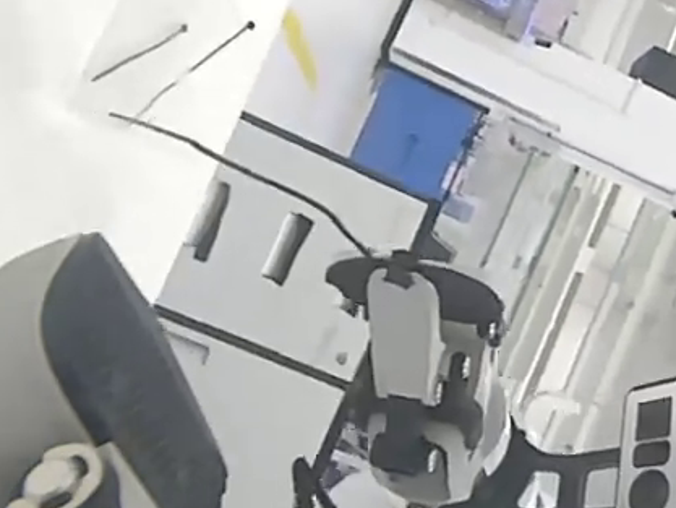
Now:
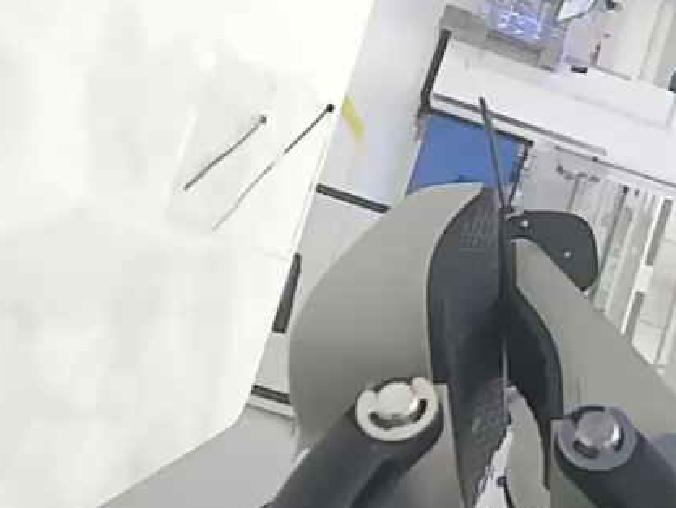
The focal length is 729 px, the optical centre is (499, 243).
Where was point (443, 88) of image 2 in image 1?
[404, 43]
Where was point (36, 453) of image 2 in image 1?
out of view
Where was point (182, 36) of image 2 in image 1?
out of view
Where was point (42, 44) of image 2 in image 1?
out of view
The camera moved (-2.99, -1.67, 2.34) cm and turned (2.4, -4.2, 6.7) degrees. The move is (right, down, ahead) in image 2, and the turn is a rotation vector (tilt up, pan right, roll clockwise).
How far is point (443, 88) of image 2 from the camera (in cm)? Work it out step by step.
Match in image 1: (404, 43)
Lens distortion: small
Corrected for the turn = (404, 43) rotated by (-2.4, 4.2, -6.7) degrees = (438, 86)
Parallax in x = 438 - 443 = -5 px, too small to triangulate
Depth: about 409.9 cm
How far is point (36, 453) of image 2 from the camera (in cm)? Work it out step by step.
Match in image 1: out of view, so can't triangulate
Depth: about 30.9 cm
